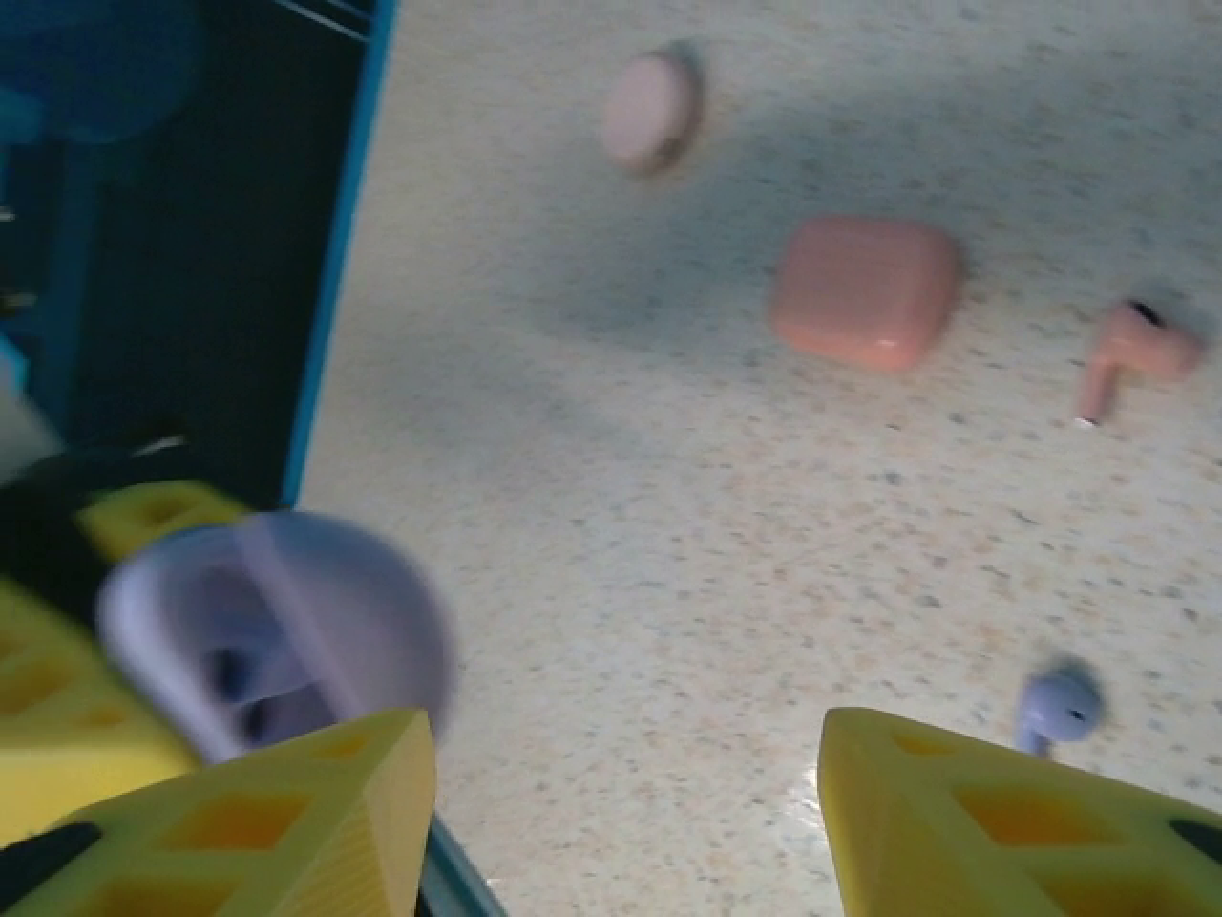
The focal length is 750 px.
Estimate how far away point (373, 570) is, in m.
0.110
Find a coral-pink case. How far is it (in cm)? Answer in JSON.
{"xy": [865, 293], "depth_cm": 22.0}
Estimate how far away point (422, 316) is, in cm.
49.4
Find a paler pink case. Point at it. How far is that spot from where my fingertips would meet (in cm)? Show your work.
Where the fingertips would meet: at (624, 744), depth ≈ 9.3 cm
Paler pink case: at (650, 111), depth ≈ 30.9 cm
Ahead = object depth - fingertip depth = 30.9 - 9.3 = 21.6 cm
Right of the fingertips ≈ 1.4 cm
Down from the fingertips ≈ -18.2 cm
Total distance = sqrt(ahead^2 + right^2 + down^2) = sqrt(21.6^2 + 1.4^2 + (-18.2)^2) = 28.3 cm
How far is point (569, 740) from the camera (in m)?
0.334
